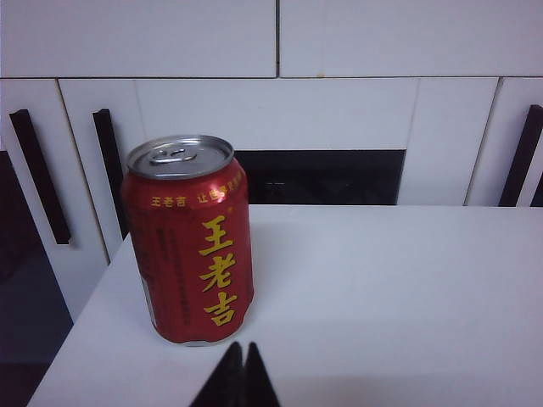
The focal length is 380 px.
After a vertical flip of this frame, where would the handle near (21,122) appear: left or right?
left
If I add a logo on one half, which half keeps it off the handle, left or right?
right
